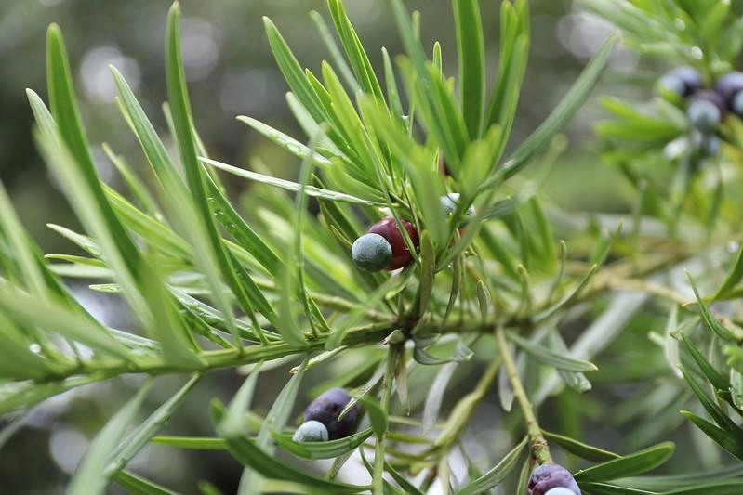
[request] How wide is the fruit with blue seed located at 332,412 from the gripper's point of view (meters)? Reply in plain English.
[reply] The width of the fruit with blue seed located at 332,412 is 0.010 m.
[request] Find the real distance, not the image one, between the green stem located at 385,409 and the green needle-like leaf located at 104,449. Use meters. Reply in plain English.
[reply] The actual distance between the green stem located at 385,409 and the green needle-like leaf located at 104,449 is close to 0.068 m.
